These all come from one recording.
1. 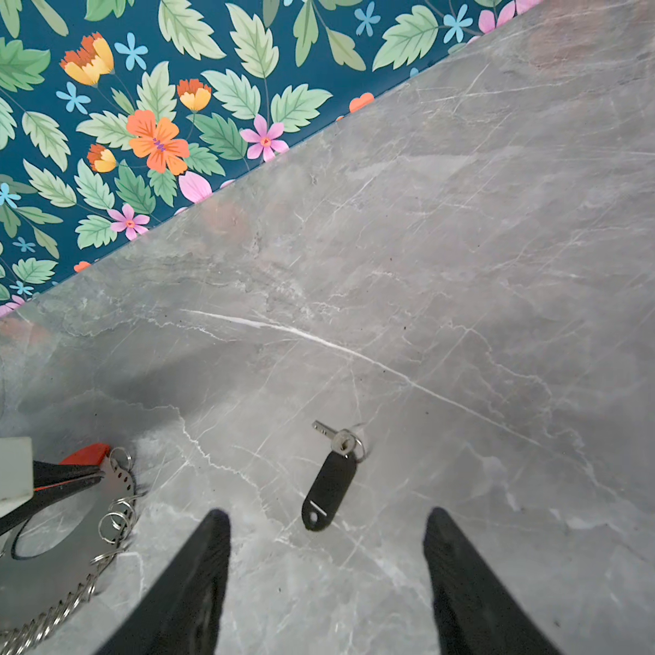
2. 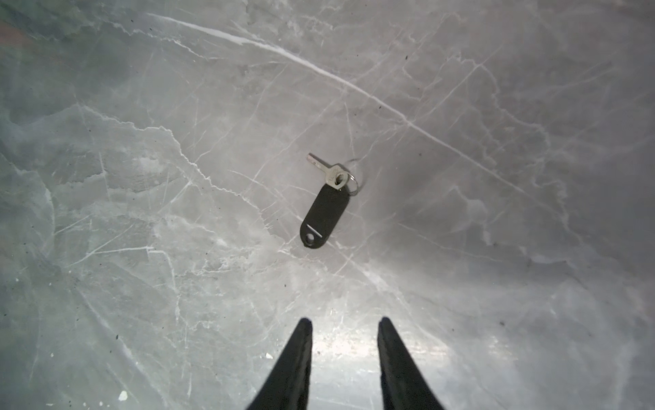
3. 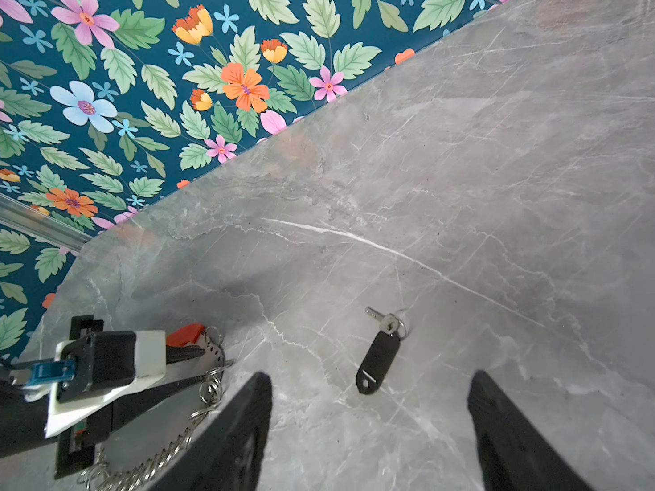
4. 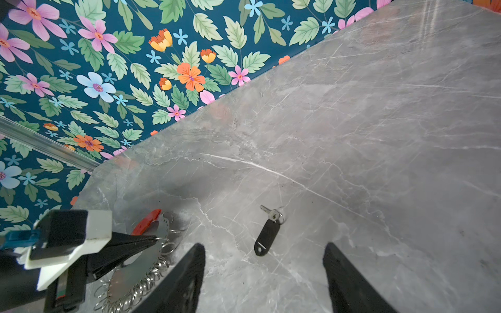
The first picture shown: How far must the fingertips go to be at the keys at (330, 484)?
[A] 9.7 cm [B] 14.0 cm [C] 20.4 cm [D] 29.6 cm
[B] 14.0 cm
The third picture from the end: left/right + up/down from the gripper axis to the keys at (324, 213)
1.1 cm to the left, 0.6 cm up
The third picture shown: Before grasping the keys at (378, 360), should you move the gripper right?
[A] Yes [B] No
[A] Yes
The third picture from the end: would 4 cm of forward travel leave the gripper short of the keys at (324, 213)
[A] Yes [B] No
[A] Yes
